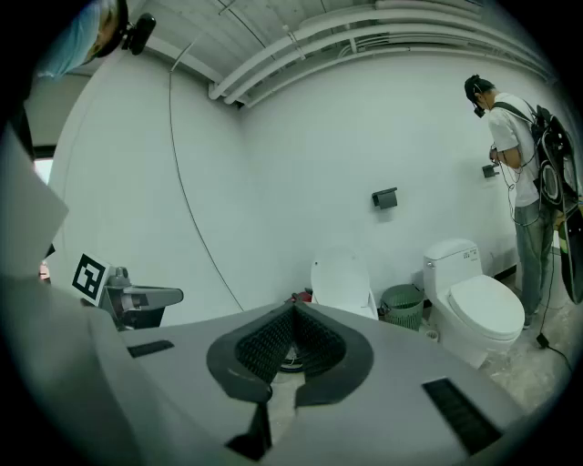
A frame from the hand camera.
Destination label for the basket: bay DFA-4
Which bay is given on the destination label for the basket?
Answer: Bay DFA-4
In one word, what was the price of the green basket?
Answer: Unknown
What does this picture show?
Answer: A fisheye view past a gripper's jaws shows a white-walled room with toilet fixtures, a green basket, and a person with a backpack standing on the right.
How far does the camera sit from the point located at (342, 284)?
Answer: 842 mm
